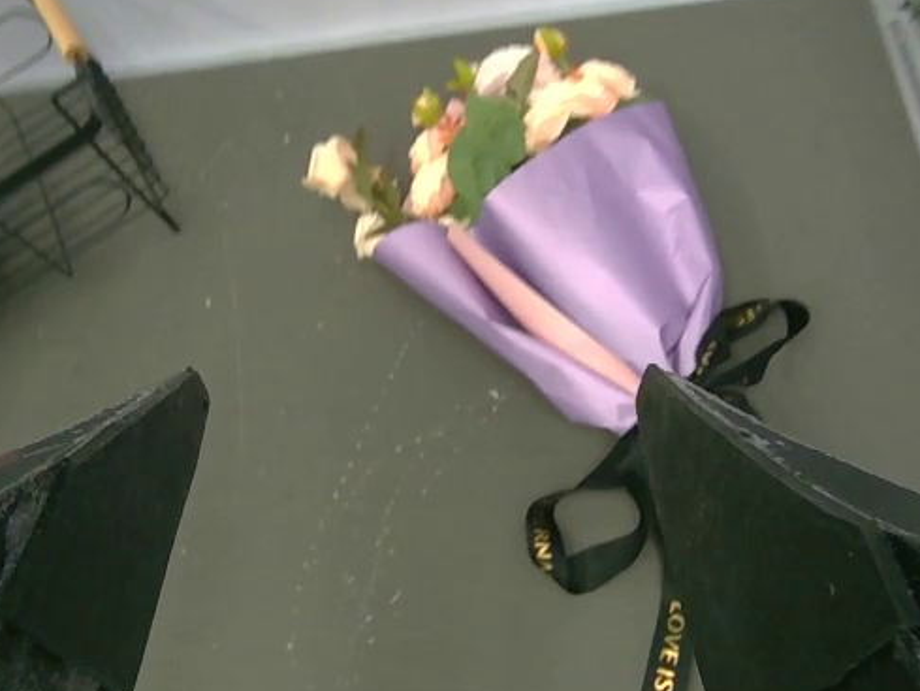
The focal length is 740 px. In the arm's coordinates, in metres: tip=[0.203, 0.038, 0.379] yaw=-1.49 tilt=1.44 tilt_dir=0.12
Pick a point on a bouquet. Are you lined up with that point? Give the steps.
Bouquet: at (589, 232)
Going straight down, the gripper lands at: (563, 632)
Gap right in the picture ≈ 0.044 m
Gap up in the picture ≈ 0.226 m
Picture right, in the arm's axes = (cos(yaw), sin(yaw)) = (cos(-1.49), sin(-1.49)) = (0.081, -0.997)
Picture up, in the arm's axes = (-sin(yaw), cos(yaw)) = (0.997, 0.081)
Move = gap right · picture right + gap up · picture up = 0.044 · (0.081, -0.997) + 0.226 · (0.997, 0.081) = (0.229, -0.026) m
New position = tip + move = (0.203, 0.038) + (0.229, -0.026) = (0.432, 0.012) m
Distance to move = √(0.229² + (-0.026)²) = 0.230 m
Lined up (within 0.02 m)? 0.230 ≥ 0.02, so no
